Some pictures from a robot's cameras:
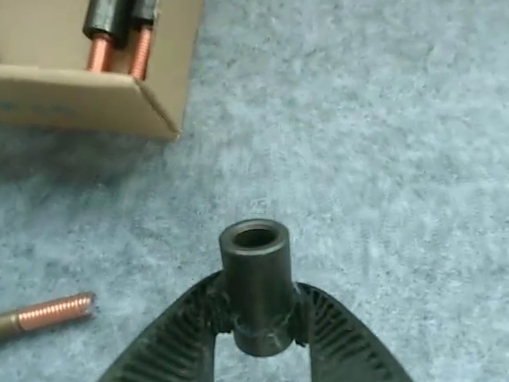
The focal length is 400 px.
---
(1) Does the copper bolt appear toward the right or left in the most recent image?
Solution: left
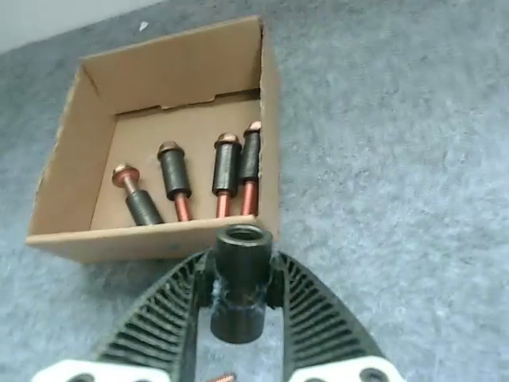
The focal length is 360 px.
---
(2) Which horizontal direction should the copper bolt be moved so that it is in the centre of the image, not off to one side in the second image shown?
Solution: right
